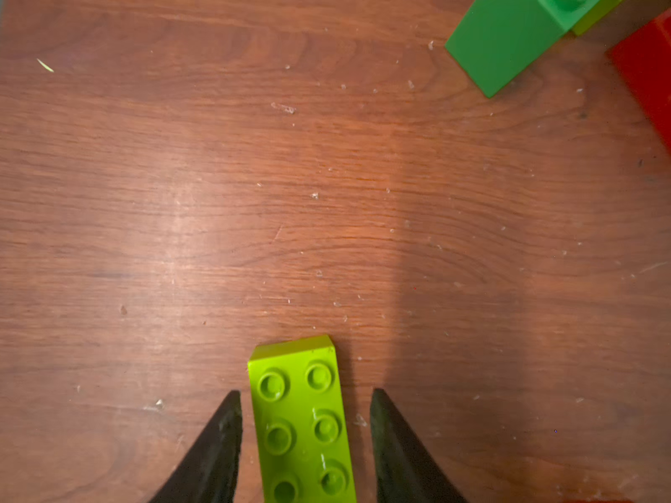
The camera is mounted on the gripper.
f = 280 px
Q1. From the surface at (87,175), how far is the surface at (563,229)? I need it in centimeters.
A1. 20.4 cm

Q2. What is the depth value of the surface at (259,215)? I need it in centimeters.
A2. 11.5 cm

Q3. How distant is the surface at (321,140) from the surface at (561,384)? I need it in centimeters.
A3. 14.2 cm

Q4. Which object has the greater depth, the surface at (561,384) or the surface at (152,129)?
A4. the surface at (561,384)

Q5. Need depth of the surface at (87,175) from the camera. I need it in centimeters.
A5. 10.5 cm

